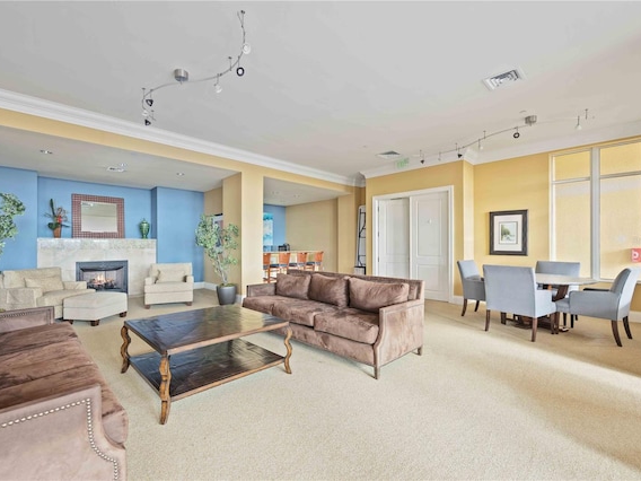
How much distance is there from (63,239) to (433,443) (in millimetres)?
7279

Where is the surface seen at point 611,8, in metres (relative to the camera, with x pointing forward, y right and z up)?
(2.40, 2.16, 1.72)

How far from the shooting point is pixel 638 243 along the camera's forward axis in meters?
4.78

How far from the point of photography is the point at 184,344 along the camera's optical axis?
2206 millimetres

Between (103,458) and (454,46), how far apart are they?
3.70m

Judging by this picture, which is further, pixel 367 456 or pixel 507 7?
pixel 507 7

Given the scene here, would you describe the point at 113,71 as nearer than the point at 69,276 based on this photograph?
Yes

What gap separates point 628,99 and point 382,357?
4358 millimetres

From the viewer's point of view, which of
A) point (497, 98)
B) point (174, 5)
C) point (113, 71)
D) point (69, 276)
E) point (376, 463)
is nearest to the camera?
point (376, 463)

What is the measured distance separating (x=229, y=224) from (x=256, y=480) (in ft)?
16.6

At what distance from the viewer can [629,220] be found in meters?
4.86

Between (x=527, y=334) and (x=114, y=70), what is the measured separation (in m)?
5.63

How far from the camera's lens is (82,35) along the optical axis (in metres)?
2.58

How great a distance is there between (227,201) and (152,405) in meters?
4.72

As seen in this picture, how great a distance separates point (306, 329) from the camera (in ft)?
11.0

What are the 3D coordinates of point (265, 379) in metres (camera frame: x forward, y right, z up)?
(2.68, -0.47, -1.19)

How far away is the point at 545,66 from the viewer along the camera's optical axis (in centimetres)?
314

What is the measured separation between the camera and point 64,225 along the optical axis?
6.55 metres

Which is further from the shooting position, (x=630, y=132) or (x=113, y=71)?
(x=630, y=132)

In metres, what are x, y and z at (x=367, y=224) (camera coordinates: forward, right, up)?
(7.60, 1.12, 0.39)

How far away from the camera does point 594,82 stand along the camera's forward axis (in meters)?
3.49

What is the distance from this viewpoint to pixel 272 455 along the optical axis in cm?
175

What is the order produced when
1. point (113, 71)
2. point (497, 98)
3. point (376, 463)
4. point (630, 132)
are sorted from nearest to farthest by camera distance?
point (376, 463) → point (113, 71) → point (497, 98) → point (630, 132)
